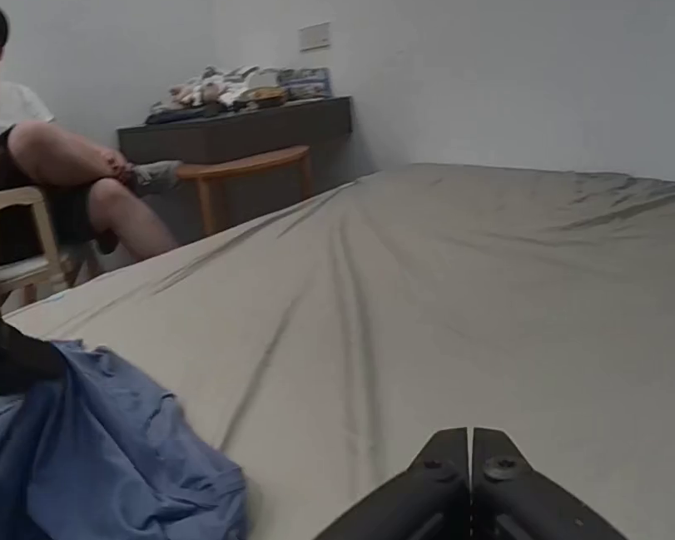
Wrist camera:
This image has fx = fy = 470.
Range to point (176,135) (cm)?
~155.5 cm

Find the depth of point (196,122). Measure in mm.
~1462 mm

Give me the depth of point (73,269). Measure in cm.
~140.6 cm

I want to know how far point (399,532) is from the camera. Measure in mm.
~73 mm

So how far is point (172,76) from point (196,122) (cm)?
~90.2 cm

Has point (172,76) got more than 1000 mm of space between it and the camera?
yes

